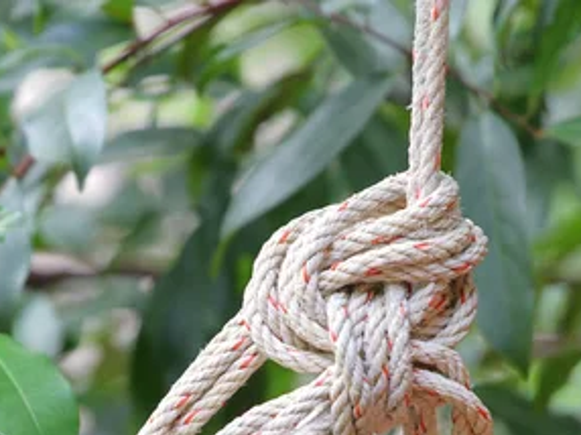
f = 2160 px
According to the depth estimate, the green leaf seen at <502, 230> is 89 centimeters from the camera.
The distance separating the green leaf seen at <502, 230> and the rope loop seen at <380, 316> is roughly 25 centimeters.
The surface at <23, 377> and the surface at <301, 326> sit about 14 centimeters from each other.
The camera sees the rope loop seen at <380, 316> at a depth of 66 centimeters.
